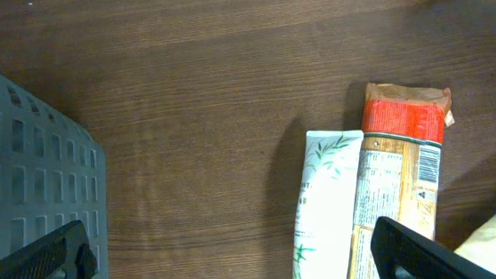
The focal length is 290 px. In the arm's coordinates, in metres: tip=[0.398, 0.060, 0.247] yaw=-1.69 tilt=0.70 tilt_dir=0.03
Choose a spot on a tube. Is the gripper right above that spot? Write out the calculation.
Tube: pixel (324, 211)
Where the gripper would land: (256, 212)
Gap right in the image ≈ 0.071 m
Gap up in the image ≈ 0.002 m
Image right, in the arm's axes = (cos(yaw), sin(yaw)) = (cos(-1.69), sin(-1.69)) = (-0.119, -0.993)
Image up, in the arm's axes = (-sin(yaw), cos(yaw)) = (0.993, -0.119)
Move = gap right * image right + gap up * image up = 0.071 * (-0.119, -0.993) + 0.002 * (0.993, -0.119) = (-0.006, -0.071) m
Target = tip + move = (0.398, 0.060) + (-0.006, -0.071) = (0.392, -0.011) m
Distance to move = sqrt((-0.006)^2 + (-0.071)^2) = 0.071 m
Lined up (within 0.02 m)? 0.071 >= 0.02, so no
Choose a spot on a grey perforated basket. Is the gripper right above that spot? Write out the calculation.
Grey perforated basket: pixel (27, 185)
Where the gripper would land: (256, 212)
Gap right in the image ≈ -0.164 m
Gap up in the image ≈ 0.021 m
Image right, in the arm's axes = (cos(yaw), sin(yaw)) = (cos(-1.69), sin(-1.69)) = (-0.119, -0.993)
Image up, in the arm's axes = (-sin(yaw), cos(yaw)) = (0.993, -0.119)
Move = gap right * image right + gap up * image up = -0.164 * (-0.119, -0.993) + 0.021 * (0.993, -0.119) = (0.040, 0.160) m
Target = tip + move = (0.398, 0.060) + (0.040, 0.160) = (0.438, 0.220) m
Distance to move = sqrt(0.040^2 + 0.160^2) = 0.165 m
Lined up (within 0.02 m)? 0.165 >= 0.02, so no
